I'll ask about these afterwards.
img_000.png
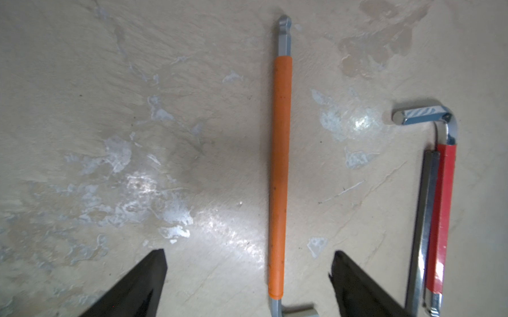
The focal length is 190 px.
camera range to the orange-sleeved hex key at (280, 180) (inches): 5
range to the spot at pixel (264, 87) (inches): 5
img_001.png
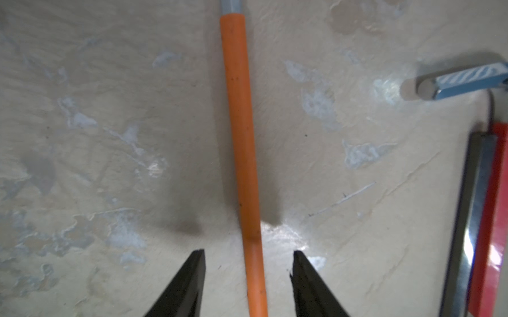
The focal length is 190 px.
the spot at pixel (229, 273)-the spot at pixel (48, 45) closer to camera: spot at pixel (48, 45)
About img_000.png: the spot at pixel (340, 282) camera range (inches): 4
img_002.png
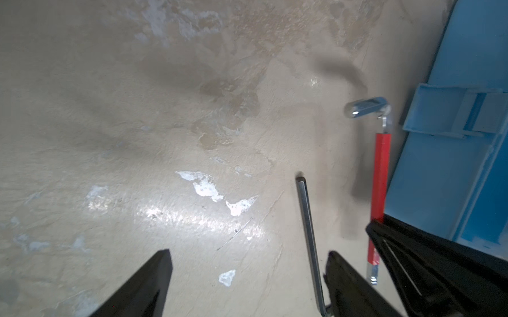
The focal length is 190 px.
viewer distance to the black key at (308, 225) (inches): 8
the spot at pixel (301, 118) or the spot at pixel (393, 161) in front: spot at pixel (301, 118)
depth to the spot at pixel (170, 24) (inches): 5
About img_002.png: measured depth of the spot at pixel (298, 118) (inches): 7
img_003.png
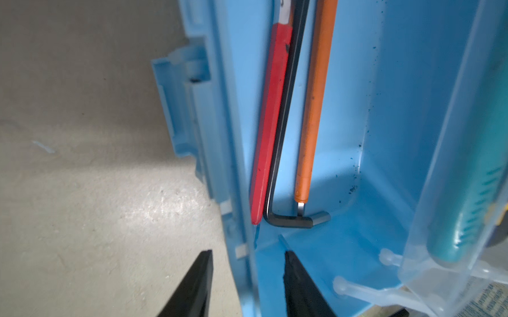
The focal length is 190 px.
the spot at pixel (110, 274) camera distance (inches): 5
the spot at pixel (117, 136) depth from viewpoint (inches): 4
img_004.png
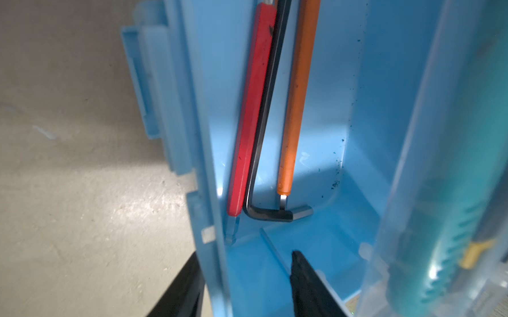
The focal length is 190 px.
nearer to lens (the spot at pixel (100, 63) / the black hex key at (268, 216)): spot at pixel (100, 63)
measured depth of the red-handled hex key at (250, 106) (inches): 5
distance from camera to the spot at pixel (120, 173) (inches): 4
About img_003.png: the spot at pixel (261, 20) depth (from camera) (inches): 4
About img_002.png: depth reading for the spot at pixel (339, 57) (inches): 7
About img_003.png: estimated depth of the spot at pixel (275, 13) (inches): 4
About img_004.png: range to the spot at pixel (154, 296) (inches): 6
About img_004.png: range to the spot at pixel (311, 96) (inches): 6
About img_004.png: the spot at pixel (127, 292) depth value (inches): 6
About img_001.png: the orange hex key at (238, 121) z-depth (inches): 3
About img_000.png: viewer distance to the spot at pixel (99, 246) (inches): 5
